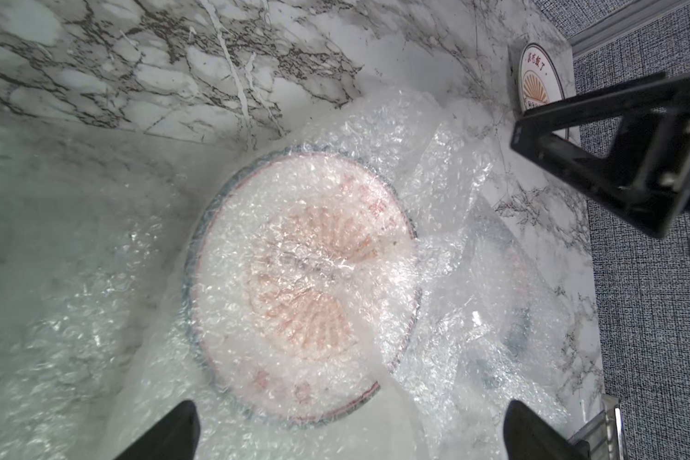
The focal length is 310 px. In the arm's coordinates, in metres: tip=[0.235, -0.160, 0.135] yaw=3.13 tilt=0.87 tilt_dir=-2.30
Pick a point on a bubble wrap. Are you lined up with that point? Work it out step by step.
Bubble wrap: at (358, 323)
Going straight down, the gripper lands at: (226, 352)
Error right in the picture ~ 0.092 m
Error up in the picture ~ 0.010 m
Picture right, in the arm's axes = (cos(yaw), sin(yaw)) = (cos(3.13), sin(3.13)) = (-1.000, 0.012)
Picture up, in the arm's axes = (-sin(yaw), cos(yaw)) = (-0.012, -1.000)
Move = error right * picture right + error up * picture up = 0.092 * (-1.000, 0.012) + 0.010 * (-0.012, -1.000) = (-0.092, -0.009) m
New position = tip + move = (0.235, -0.160) + (-0.092, -0.009) = (0.143, -0.169) m
Length of the move = sqrt((-0.092)**2 + (-0.009)**2) = 0.092 m
Lined up (within 0.02 m)? 0.092 >= 0.02, so no
